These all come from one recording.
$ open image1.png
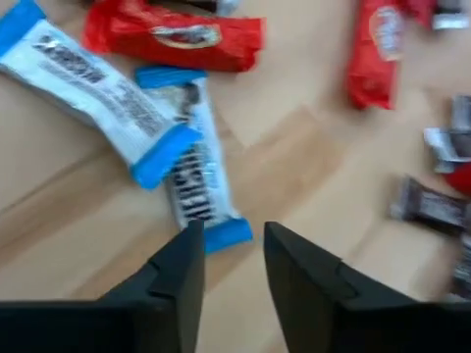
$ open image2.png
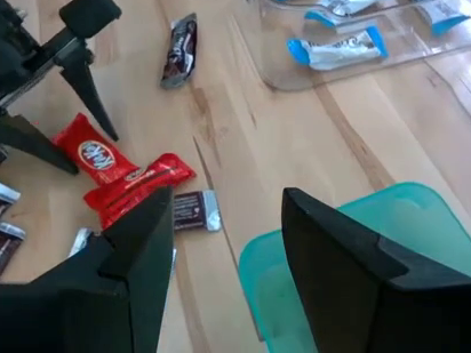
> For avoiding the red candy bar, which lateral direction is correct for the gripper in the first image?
left
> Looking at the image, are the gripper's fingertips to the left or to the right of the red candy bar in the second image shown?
right
